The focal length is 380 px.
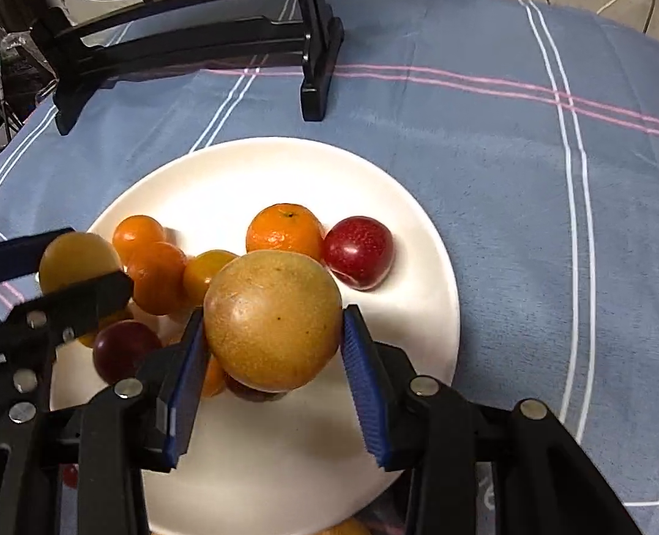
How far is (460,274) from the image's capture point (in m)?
0.215

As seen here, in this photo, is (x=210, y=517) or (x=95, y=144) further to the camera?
(x=95, y=144)

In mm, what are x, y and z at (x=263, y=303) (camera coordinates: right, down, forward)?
(-18, 10, 104)

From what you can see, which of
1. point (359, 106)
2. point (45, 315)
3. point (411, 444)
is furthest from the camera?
point (359, 106)

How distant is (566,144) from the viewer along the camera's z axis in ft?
0.759

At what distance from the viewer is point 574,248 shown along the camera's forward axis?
0.202 meters

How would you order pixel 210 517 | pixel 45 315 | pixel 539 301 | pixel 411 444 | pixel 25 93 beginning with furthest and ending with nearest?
pixel 25 93 > pixel 539 301 > pixel 210 517 > pixel 45 315 > pixel 411 444

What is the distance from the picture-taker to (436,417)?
7.4cm

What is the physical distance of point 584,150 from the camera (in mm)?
226

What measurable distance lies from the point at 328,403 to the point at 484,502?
0.103m

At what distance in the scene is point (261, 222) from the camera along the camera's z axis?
20.6 centimetres

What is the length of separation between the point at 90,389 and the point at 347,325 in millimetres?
193

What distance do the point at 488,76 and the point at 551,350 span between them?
0.229 meters

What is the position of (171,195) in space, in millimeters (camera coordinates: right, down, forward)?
(-116, -52, 256)

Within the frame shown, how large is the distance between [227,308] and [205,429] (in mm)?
125

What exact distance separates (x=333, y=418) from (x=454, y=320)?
0.078 meters

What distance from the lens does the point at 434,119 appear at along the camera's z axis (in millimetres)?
269

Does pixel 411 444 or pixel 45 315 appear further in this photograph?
pixel 45 315

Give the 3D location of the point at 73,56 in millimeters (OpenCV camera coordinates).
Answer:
(-330, -270, 348)

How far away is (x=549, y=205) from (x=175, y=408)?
0.787 ft

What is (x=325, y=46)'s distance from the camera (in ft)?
0.989

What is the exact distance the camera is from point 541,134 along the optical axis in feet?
0.788
